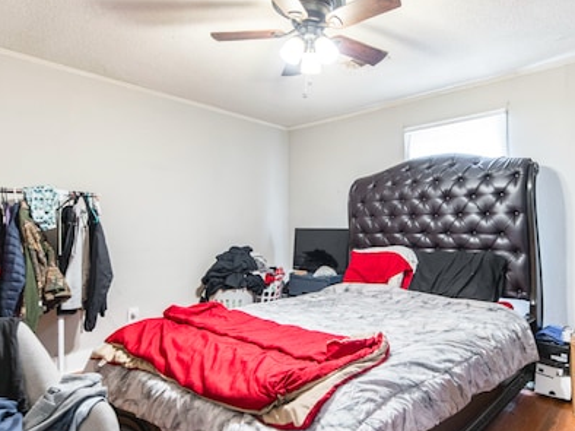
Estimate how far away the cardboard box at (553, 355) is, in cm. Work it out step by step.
Edge pixels: (538, 339), (568, 375)
Actual size ≈ 30.4 cm
Apparent size = sqrt((568 - 538)^2 + (375 - 339)^2) = 47 px
Focal length ≈ 390 px
Distance = focal length * actual size / apparent size = 390 * 30.4 / 47 = 252.3 cm
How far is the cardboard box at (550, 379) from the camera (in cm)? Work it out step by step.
Edge pixels: (537, 363), (570, 400)
Actual size ≈ 32.2 cm
Apparent size = sqrt((570 - 537)^2 + (400 - 363)^2) = 50 px
Distance = focal length * actual size / apparent size = 390 * 32.2 / 50 = 251.2 cm
